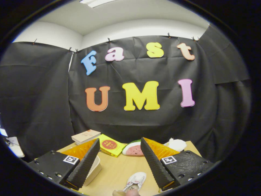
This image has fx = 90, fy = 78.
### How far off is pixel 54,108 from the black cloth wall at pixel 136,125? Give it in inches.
39.5 in

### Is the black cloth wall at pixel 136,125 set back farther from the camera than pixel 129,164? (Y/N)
Y

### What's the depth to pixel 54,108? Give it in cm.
74.6 cm

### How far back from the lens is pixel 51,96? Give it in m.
0.741 m

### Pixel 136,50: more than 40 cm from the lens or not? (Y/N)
Y

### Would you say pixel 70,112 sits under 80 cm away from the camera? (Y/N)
N

